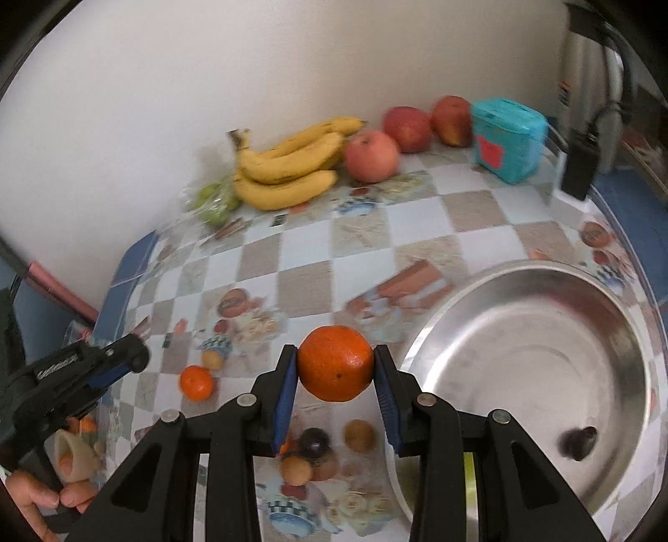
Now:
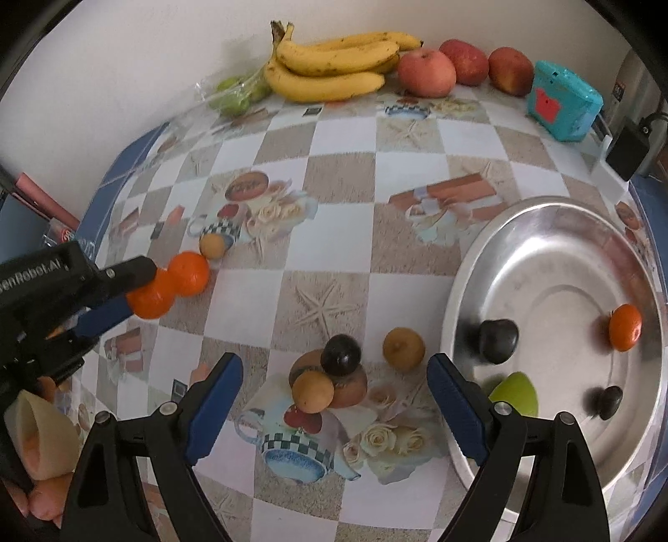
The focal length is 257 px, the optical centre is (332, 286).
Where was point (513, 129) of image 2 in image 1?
[461, 192]
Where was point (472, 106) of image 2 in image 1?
[419, 179]
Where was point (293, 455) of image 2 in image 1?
[290, 516]
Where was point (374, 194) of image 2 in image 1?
[332, 303]
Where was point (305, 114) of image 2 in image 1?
[273, 224]
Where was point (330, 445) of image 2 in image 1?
[316, 508]
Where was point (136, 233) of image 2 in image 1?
[150, 340]
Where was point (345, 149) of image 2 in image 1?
[306, 261]
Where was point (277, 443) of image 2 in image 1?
[276, 508]
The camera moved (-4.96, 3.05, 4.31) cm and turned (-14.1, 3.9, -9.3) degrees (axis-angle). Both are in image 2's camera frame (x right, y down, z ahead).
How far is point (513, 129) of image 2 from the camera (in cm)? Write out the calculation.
In image 1: (461, 192)
Lens distortion: too large to triangulate
Depth by eye ≈ 19.3 cm
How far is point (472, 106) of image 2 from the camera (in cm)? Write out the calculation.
In image 1: (419, 179)
Lens distortion: too large to triangulate
Depth by eye ≈ 21.6 cm
